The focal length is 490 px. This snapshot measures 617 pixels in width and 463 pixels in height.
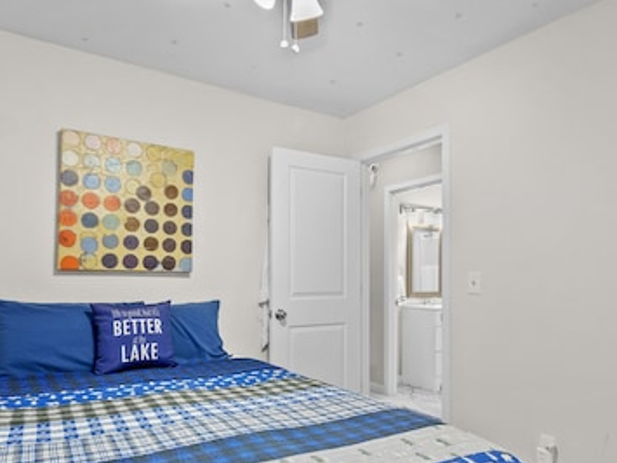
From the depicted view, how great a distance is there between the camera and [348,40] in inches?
109

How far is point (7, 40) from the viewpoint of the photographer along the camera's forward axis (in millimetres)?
2637

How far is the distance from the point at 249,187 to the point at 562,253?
1.93 meters

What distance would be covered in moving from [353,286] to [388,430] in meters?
2.25

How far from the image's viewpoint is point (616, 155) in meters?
2.27

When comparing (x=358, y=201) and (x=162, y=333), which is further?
(x=358, y=201)

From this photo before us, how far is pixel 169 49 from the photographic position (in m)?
2.83

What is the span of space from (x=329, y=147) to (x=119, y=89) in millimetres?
1586

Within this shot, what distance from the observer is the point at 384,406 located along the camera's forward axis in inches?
65.7

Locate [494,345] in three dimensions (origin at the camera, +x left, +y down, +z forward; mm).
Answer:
(-1004, 627, 2677)

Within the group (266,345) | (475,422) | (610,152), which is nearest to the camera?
(610,152)

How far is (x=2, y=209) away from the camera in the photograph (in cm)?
253

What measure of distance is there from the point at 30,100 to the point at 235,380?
6.17ft

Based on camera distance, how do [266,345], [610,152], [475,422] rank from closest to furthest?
1. [610,152]
2. [475,422]
3. [266,345]

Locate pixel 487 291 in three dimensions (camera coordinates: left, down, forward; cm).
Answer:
(-98, 34, 275)

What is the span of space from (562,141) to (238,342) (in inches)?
84.8

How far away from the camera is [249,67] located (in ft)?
10.0

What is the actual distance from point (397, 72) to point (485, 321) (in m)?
1.58

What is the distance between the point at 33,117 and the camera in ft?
8.75

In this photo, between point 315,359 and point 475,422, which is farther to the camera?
point 315,359

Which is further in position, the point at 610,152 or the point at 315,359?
the point at 315,359

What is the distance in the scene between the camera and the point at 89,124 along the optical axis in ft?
9.28

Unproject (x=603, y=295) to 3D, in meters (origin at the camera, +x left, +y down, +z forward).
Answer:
(-1.31, 0.29, 2.24)
